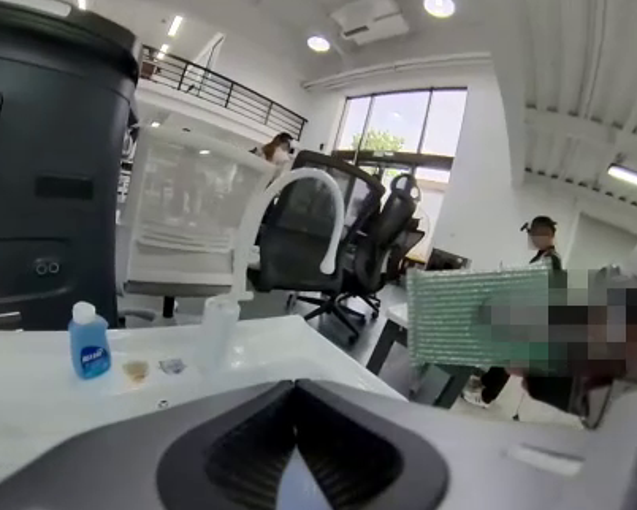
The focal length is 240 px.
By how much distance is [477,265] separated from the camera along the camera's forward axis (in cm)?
389.7

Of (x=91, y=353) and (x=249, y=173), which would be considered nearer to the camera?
(x=91, y=353)

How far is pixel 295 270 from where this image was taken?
103.3 centimetres

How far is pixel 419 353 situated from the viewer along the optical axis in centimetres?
20.7

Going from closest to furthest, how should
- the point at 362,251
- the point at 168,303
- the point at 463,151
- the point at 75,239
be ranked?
the point at 75,239 → the point at 168,303 → the point at 362,251 → the point at 463,151

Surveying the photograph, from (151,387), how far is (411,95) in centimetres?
667.6

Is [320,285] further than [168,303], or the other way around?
[320,285]

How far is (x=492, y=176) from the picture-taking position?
3.809m

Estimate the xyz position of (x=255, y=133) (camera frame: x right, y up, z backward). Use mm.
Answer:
(-1559, 3180, -5683)

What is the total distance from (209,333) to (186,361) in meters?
0.071

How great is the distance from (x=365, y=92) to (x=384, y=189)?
6157mm

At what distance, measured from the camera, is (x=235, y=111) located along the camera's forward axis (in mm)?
5084

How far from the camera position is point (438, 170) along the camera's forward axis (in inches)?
182.69

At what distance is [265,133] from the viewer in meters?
5.838

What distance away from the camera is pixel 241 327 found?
45.0 centimetres

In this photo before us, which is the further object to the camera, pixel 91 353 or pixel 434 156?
pixel 434 156

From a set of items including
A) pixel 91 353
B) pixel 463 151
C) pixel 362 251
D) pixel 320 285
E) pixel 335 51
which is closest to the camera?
pixel 91 353

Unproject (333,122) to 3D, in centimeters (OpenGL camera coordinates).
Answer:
(47.1, 361.2, -609.8)

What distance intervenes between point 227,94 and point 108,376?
642.3cm

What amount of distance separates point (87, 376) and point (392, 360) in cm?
131.9

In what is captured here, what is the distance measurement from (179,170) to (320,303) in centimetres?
135.4

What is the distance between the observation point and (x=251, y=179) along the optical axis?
2.502 feet

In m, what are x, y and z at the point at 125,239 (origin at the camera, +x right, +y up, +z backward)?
(-0.587, 0.053, -0.591)
